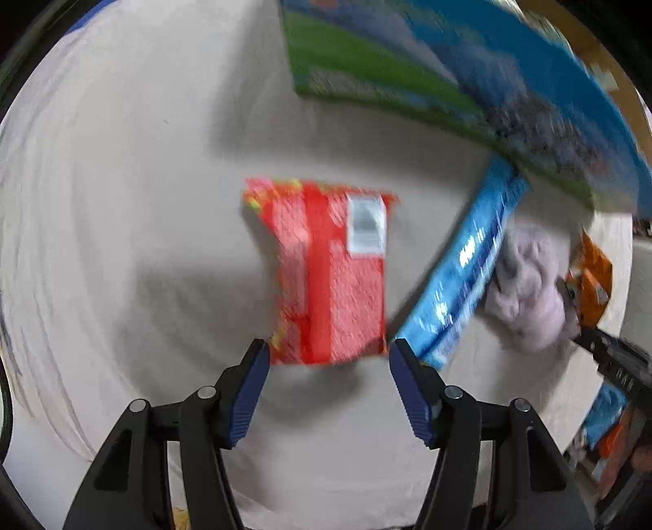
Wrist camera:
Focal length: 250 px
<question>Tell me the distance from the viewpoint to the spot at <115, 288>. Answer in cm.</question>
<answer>about 13.0 centimetres</answer>
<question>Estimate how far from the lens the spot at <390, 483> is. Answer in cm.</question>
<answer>about 17.3 centimetres</answer>
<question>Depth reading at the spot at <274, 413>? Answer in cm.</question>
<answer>about 15.4 centimetres</answer>
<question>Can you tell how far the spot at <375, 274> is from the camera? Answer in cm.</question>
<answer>about 12.6 centimetres</answer>
